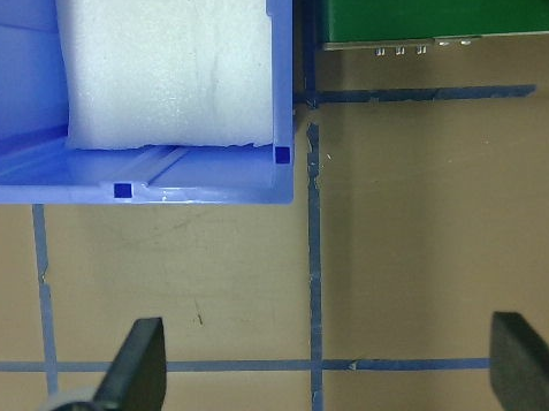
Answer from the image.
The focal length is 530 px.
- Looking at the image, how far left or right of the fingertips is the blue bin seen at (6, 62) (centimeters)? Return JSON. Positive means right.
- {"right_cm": -19.6}
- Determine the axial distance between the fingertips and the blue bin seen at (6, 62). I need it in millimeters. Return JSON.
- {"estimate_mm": 201}
